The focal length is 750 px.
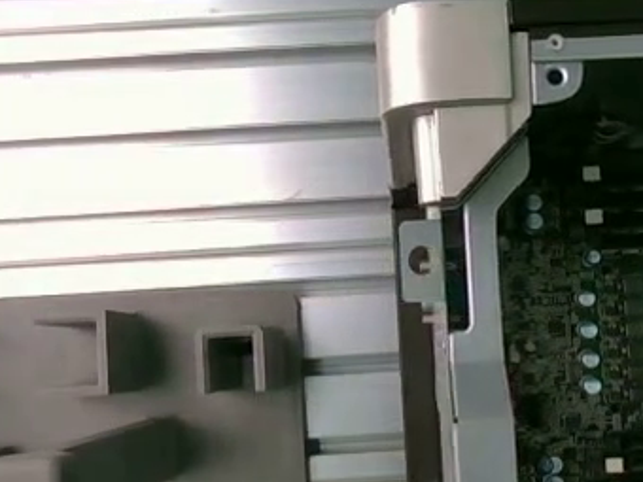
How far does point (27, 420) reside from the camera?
15.06 inches

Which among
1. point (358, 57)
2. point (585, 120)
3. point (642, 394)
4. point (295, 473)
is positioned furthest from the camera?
point (358, 57)

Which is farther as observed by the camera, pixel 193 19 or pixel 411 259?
pixel 193 19

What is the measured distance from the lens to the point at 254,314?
0.378m

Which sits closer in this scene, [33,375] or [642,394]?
[642,394]

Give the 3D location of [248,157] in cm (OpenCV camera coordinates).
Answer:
(-3.5, -4.1, 39.3)

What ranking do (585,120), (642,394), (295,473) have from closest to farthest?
(585,120) < (642,394) < (295,473)

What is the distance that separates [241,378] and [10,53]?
205mm

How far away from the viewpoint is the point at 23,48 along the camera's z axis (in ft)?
1.362

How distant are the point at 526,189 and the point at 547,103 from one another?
0.482 ft

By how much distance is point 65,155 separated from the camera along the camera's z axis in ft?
1.328

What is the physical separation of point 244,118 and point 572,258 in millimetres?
178

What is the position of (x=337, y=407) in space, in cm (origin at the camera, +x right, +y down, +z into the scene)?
(0.8, 8.3, 37.1)

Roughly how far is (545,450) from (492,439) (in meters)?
0.157

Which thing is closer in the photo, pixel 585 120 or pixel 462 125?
pixel 462 125

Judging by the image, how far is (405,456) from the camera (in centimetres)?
34.9

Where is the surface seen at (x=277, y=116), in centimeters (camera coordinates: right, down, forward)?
(-2.1, -6.2, 39.4)

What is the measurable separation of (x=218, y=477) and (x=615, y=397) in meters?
0.197

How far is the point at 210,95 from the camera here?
1.311ft

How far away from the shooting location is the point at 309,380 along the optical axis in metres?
0.375

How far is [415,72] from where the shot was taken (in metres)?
0.216

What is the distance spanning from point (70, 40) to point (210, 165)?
97 mm

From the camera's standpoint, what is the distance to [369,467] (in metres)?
0.365
